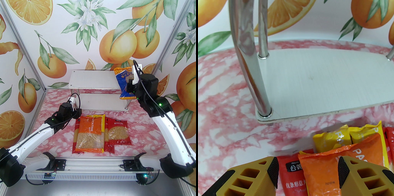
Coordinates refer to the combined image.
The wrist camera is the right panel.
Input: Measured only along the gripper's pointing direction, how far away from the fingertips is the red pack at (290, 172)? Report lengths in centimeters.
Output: Approximately 7cm.
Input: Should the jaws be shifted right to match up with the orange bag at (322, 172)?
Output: Yes.
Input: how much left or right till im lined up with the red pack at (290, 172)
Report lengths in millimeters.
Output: 26mm left, more or less.
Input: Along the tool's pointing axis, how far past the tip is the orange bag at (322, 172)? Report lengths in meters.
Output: Roughly 0.05m ahead of the tips.
